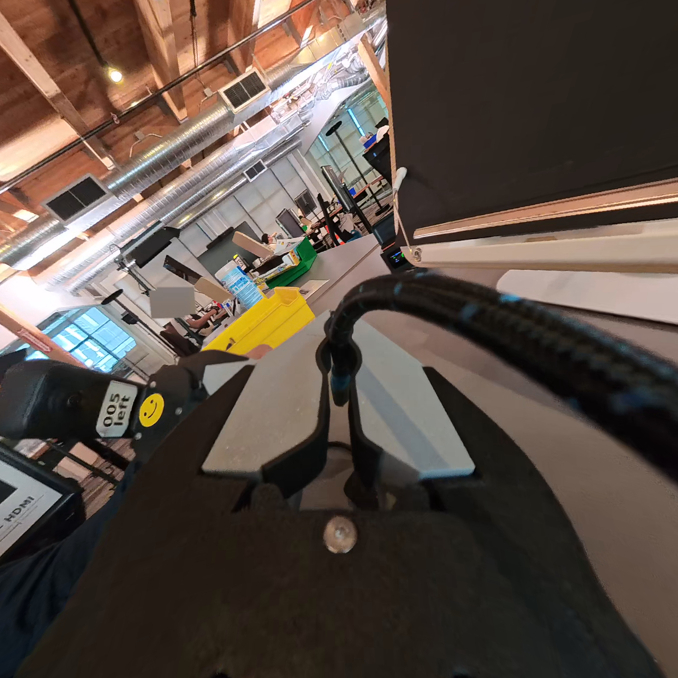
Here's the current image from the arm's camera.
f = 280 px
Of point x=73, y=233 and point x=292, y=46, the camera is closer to point x=73, y=233.
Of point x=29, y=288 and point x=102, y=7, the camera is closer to point x=102, y=7.
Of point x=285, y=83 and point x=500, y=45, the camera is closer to point x=500, y=45.
